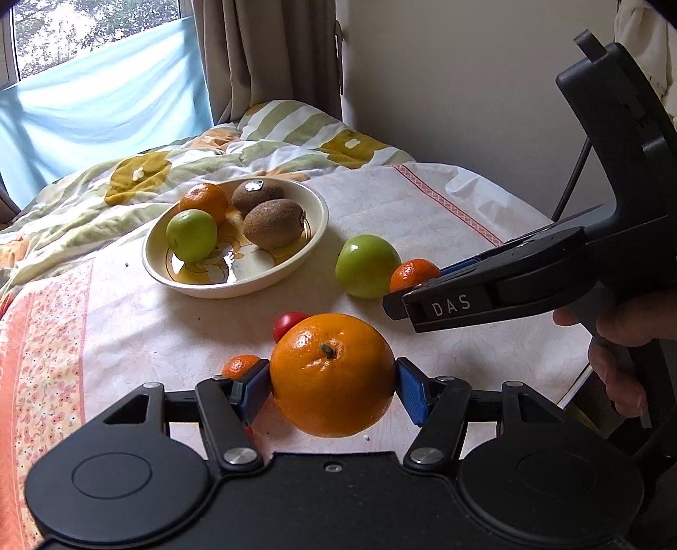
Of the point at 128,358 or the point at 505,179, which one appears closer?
the point at 128,358

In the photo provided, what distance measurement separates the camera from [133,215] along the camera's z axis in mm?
703

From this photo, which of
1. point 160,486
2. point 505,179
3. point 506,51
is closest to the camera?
point 160,486

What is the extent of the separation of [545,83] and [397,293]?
31.04 inches

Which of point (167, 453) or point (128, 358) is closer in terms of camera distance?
point (167, 453)

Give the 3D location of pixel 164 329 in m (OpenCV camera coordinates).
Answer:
(-0.152, 0.032, 0.254)

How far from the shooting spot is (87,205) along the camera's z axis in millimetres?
760

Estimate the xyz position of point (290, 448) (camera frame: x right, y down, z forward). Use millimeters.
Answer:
(-28, 100, 188)

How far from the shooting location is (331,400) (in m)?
0.121

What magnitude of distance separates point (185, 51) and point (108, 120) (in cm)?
47.7

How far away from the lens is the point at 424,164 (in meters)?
0.446

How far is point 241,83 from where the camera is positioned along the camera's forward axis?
100.3 centimetres

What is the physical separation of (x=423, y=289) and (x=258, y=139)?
113.1 cm

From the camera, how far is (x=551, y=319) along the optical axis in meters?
0.253

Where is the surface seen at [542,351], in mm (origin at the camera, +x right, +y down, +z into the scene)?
(183, 50, 230)

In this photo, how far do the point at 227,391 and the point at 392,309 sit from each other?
119 mm

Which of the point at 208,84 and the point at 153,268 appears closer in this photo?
the point at 153,268

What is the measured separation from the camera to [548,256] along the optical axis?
8.5 centimetres

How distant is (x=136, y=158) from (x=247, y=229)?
2.941ft

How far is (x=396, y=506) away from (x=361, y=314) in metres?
0.219

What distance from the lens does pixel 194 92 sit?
45.65 inches

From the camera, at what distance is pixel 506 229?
1.114 feet

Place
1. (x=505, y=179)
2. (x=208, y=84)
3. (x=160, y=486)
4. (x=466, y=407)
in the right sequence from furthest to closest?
(x=208, y=84)
(x=505, y=179)
(x=466, y=407)
(x=160, y=486)
